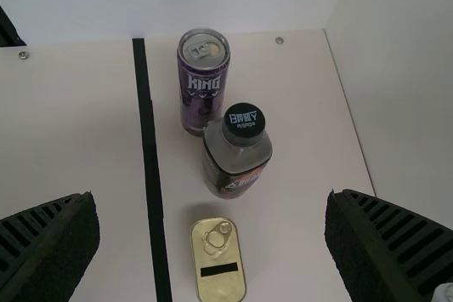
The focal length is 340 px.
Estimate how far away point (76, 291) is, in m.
0.40
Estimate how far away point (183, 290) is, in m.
0.41
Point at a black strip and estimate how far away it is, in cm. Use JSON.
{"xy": [155, 205], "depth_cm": 44.2}
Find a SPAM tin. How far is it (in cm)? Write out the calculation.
Position in the image: (218, 262)
Endpoints: (194, 266), (241, 259)
Span in pixels = √((241 - 194)² + (266 - 259)²) = 48 px
Real span ≈ 5.3 cm
Distance from the camera = focal length · real span / span in pixels = 340 · 5.3 / 48 = 37.5 cm
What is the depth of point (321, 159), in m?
0.49
